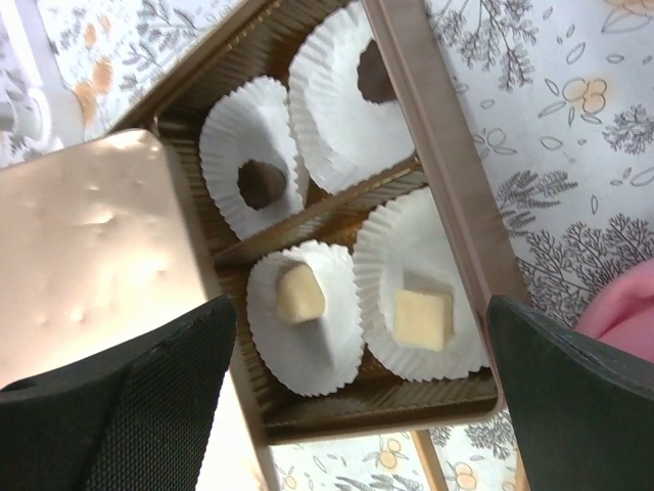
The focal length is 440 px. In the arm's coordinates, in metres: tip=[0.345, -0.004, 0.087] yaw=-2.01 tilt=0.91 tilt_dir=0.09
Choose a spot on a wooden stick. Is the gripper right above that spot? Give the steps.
Wooden stick: pixel (429, 462)
Spot straight below the gripper: (451, 271)
Gap right in the image: about -0.013 m
Gap up in the image: about -0.109 m
Image right, in the arm's axes = (cos(yaw), sin(yaw)) = (cos(-2.01), sin(-2.01)) = (-0.425, -0.905)
Image up, in the arm's axes = (-sin(yaw), cos(yaw)) = (0.905, -0.425)
Move = gap right * image right + gap up * image up = -0.013 * (-0.425, -0.905) + (-0.109) * (0.905, -0.425) = (-0.093, 0.058) m
New position = tip + move = (0.345, -0.004) + (-0.093, 0.058) = (0.252, 0.054) m
Distance to move = sqrt((-0.093)^2 + 0.058^2) = 0.110 m
Lined up (within 0.02 m)? 0.110 >= 0.02, so no
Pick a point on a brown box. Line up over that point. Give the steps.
Brown box: pixel (248, 48)
Spot straight below the gripper: (451, 271)
Gap right in the image: about -0.113 m
Gap up in the image: about 0.117 m
Image right, in the arm's axes = (cos(yaw), sin(yaw)) = (cos(-2.01), sin(-2.01)) = (-0.425, -0.905)
Image up, in the arm's axes = (-sin(yaw), cos(yaw)) = (0.905, -0.425)
Move = gap right * image right + gap up * image up = -0.113 * (-0.425, -0.905) + 0.117 * (0.905, -0.425) = (0.154, 0.053) m
New position = tip + move = (0.345, -0.004) + (0.154, 0.053) = (0.499, 0.049) m
Distance to move = sqrt(0.154^2 + 0.053^2) = 0.163 m
Lined up before moving (within 0.02 m)? 0.163 >= 0.02, so no
